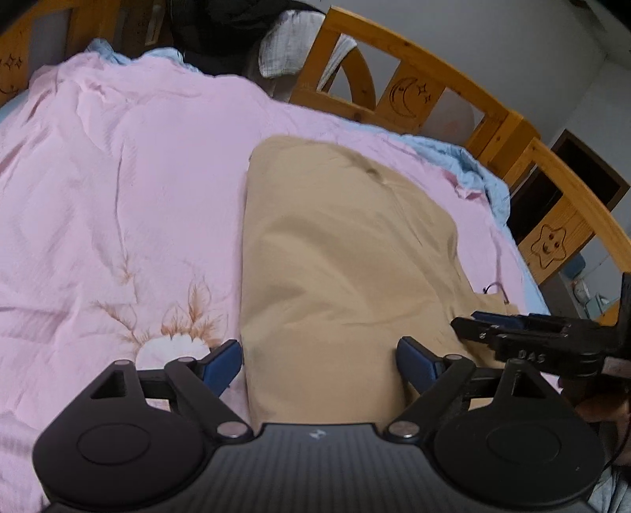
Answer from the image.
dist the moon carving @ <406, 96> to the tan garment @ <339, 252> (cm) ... 57
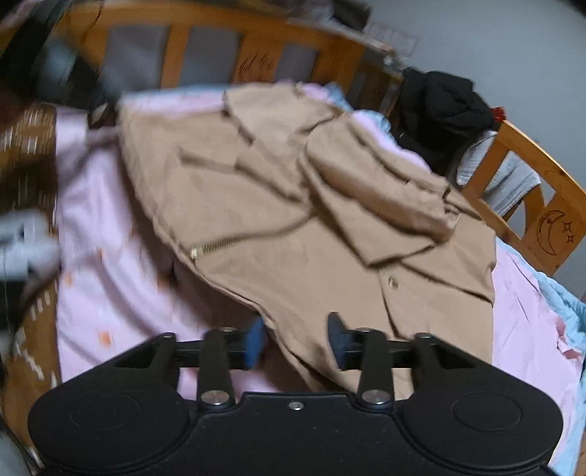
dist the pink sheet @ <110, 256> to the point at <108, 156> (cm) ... 12
